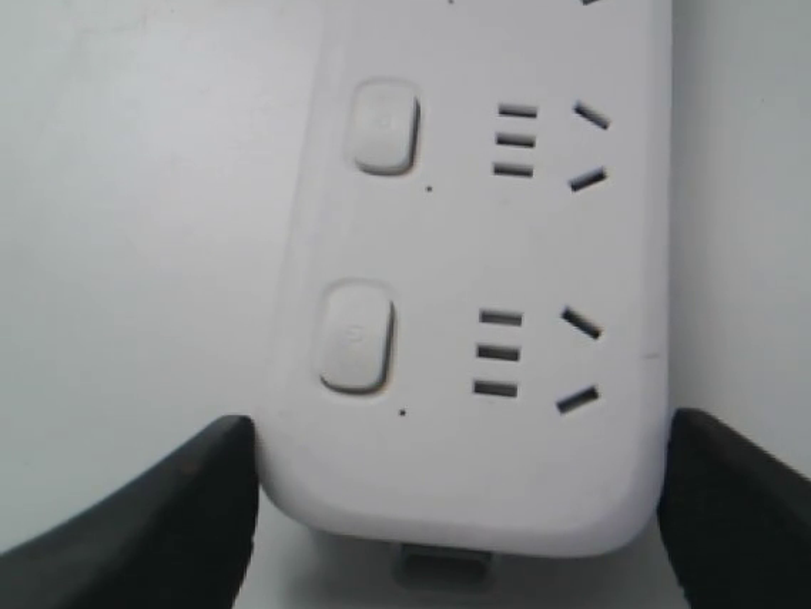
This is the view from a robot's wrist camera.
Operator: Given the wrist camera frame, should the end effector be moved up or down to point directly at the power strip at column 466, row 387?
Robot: Up
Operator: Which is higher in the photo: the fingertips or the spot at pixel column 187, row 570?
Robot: The fingertips
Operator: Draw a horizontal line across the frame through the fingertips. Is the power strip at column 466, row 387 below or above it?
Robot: Above
